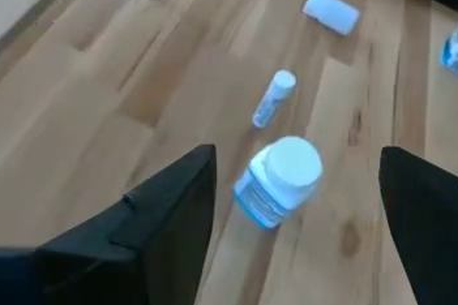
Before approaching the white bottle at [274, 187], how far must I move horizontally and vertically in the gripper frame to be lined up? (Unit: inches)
0.2 to the left / 4.5 down
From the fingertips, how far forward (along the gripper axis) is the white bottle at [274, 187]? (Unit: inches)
6.7
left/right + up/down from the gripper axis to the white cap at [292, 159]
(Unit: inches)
0.3 to the right / 3.7 down
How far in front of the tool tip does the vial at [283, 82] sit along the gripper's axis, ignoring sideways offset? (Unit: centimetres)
24.3
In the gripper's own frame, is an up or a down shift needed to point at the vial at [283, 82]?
down
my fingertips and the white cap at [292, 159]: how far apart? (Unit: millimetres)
199
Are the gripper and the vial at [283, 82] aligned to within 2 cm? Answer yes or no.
No.
